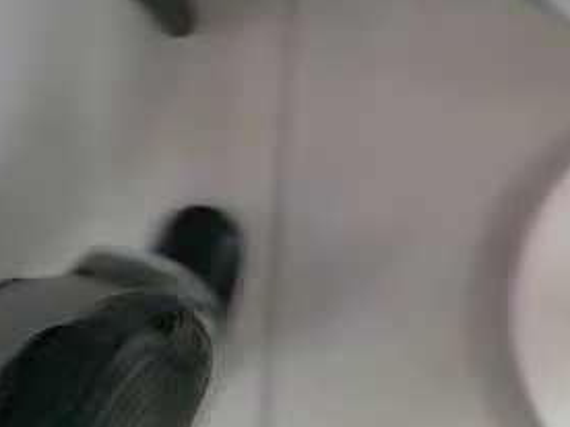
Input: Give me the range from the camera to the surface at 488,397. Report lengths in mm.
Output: 624
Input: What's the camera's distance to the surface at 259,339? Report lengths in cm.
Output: 62.9
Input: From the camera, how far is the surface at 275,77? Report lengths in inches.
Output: 24.9
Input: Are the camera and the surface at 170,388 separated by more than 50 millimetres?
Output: Yes.
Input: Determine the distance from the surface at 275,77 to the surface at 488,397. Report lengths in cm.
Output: 29.1
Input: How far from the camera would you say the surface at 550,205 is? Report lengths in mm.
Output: 598
